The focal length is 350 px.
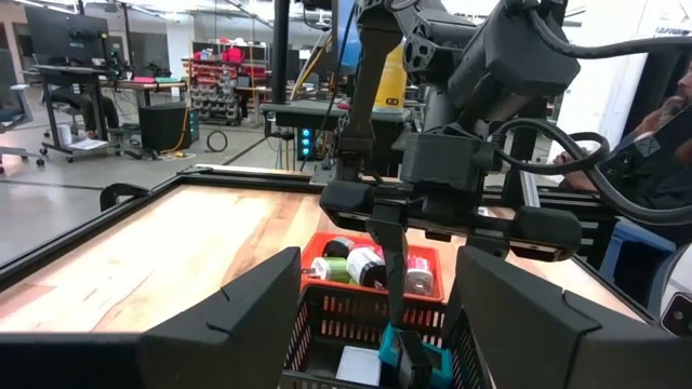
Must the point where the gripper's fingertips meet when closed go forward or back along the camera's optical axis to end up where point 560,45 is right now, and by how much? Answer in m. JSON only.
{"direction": "forward", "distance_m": 0.097}

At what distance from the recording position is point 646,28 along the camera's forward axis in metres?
2.524

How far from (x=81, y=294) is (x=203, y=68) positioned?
14.225 ft

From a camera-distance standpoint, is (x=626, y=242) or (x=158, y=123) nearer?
(x=626, y=242)

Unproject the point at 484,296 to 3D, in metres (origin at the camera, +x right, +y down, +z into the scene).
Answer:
(0.034, 0.025, 0.088)

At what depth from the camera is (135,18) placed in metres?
3.967

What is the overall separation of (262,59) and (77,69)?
1.837 metres

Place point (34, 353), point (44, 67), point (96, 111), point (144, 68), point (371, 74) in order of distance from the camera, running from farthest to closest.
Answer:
1. point (144, 68)
2. point (96, 111)
3. point (44, 67)
4. point (371, 74)
5. point (34, 353)

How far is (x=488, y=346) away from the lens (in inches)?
3.42

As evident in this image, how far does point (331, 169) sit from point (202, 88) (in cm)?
402.2

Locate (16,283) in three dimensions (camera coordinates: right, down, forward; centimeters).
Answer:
(-37.4, 9.7, 39.0)

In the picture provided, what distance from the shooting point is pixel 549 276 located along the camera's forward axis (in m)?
0.491

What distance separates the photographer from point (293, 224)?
1.960 feet

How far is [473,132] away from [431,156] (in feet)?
0.235

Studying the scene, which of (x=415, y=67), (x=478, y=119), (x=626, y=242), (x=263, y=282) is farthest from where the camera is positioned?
(x=626, y=242)

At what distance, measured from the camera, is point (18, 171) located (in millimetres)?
3231

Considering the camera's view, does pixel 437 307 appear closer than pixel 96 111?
Yes

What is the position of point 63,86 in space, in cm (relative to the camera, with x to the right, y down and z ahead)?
(-293.3, -113.8, 355.5)

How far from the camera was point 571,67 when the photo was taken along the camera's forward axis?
22.0 centimetres

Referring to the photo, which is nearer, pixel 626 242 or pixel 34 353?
pixel 34 353

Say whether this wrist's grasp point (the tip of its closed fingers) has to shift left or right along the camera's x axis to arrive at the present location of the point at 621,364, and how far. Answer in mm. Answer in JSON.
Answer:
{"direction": "right", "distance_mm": 29}

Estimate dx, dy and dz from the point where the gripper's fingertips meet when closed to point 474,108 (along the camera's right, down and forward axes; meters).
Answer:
(0.083, -0.085, 0.149)

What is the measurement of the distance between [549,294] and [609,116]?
11.606 feet

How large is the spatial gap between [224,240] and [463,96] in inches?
15.84

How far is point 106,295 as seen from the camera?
1.255 ft

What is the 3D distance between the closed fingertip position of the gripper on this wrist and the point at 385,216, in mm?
159

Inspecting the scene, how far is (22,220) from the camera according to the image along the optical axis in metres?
2.316
